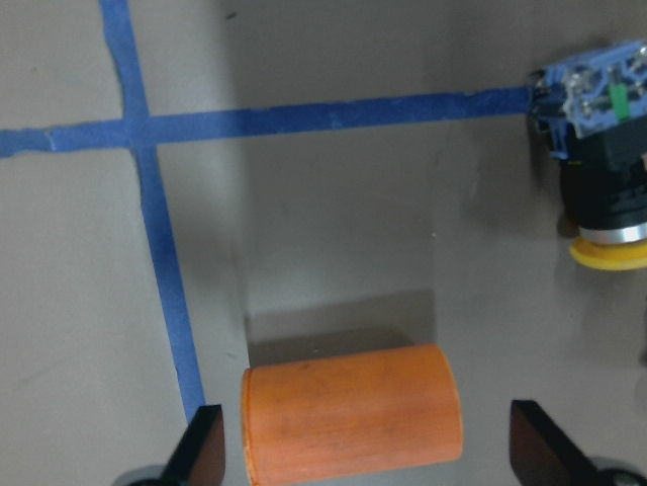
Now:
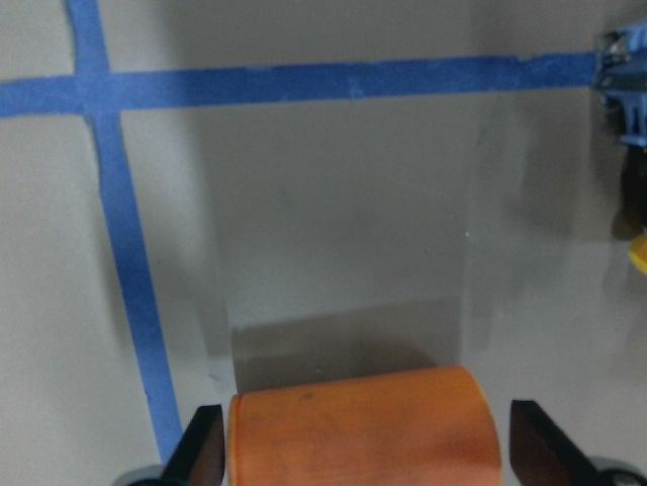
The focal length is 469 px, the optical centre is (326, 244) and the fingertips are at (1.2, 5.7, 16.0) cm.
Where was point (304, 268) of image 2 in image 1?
[302, 265]
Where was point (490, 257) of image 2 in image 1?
[455, 254]
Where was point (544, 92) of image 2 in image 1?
[487, 119]
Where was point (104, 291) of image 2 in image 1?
[143, 284]
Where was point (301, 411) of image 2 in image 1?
[300, 377]
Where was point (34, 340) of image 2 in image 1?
[89, 325]
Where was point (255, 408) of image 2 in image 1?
[263, 376]
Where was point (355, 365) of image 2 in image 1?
[346, 345]
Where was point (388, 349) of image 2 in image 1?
[374, 332]
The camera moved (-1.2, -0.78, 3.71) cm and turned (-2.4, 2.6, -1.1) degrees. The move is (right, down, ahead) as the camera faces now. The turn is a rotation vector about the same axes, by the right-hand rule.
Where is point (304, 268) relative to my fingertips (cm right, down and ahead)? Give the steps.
In image 1: (302, 265)
Lens distortion: small
With the camera's turn undone = (302, 265) rotated by (2.4, -2.6, 1.1) degrees = (280, 245)
Parallax in x = 280 - 304 = -24 px
Pixels from centre = 280 - 326 = -46 px
Depth = (focal length * move right - pixels from centre * move ahead) / parallax = (469 * (-1.2) - (-46) * 3.71) / (-24) = (-562.8 - (-170.66)) / (-24) = -392.14 / (-24) = 16.3 cm
Right of the camera = (x - centre x) * depth / focal length = (304 - 326) * 16.3 / 469 = -0.8 cm
Down from the camera = (y - centre y) * depth / focal length = (268 - 244) * 16.3 / 469 = 0.8 cm
From the fingertips = (right, down, depth) - fingertips = (-0.8, 0.8, 16.3) - (1.2, 5.7, 16.0) = (-2.0, -4.9, 0.3) cm
Would the fingertips close on that exact spot? no
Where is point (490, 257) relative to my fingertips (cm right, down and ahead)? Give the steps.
In image 1: (455, 254)
Lens distortion: small
With the camera's turn undone = (455, 254) rotated by (2.4, -2.6, 1.1) degrees = (432, 237)
Parallax in x = 432 - 490 = -58 px
Pixels from centre = 432 - 326 = 106 px
Depth = (focal length * move right - pixels from centre * move ahead) / parallax = (469 * (-1.2) - 106 * 3.71) / (-58) = (-562.8 - 393.26) / (-58) = -956.06 / (-58) = 16.5 cm
Right of the camera = (x - centre x) * depth / focal length = (490 - 326) * 16.5 / 469 = 5.8 cm
Down from the camera = (y - centre y) * depth / focal length = (257 - 244) * 16.5 / 469 = 0.5 cm
From the fingertips = (right, down, depth) - fingertips = (5.8, 0.5, 16.5) - (1.2, 5.7, 16.0) = (4.6, -5.2, 0.5) cm
Would the fingertips close on that exact spot? no
